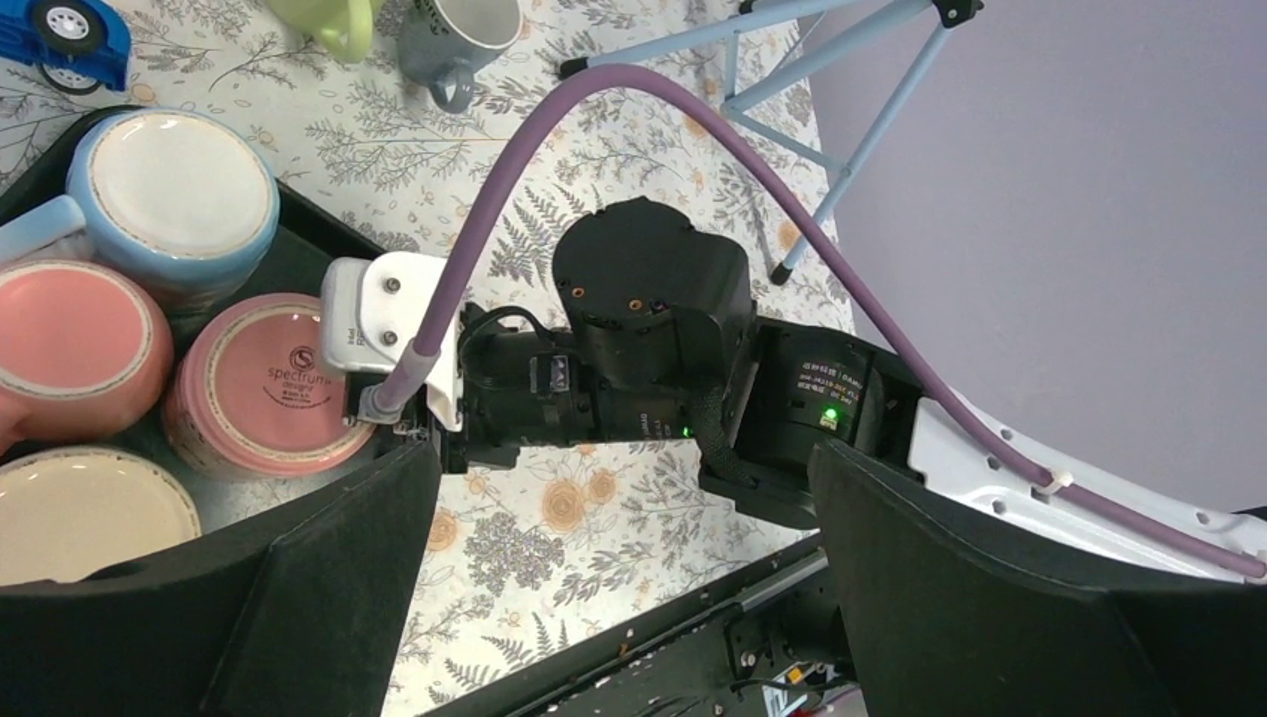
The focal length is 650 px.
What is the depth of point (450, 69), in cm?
43.7
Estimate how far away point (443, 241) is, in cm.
48.2
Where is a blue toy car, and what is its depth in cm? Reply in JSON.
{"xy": [63, 36], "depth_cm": 30.7}
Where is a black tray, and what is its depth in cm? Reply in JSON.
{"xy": [314, 239], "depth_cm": 41.6}
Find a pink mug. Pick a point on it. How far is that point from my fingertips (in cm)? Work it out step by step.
Where the fingertips would meet: at (627, 446), depth: about 14.9 cm
Pink mug: at (253, 407), depth: about 28.3 cm
Ahead = object depth - fingertip depth = 28.3 - 14.9 = 13.4 cm
Right of the fingertips: about -16.8 cm
Down from the fingertips: about 0.0 cm
Distance = sqrt(ahead^2 + right^2 + down^2) = sqrt(13.4^2 + (-16.8)^2 + 0.0^2) = 21.5 cm
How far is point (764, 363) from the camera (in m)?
0.283
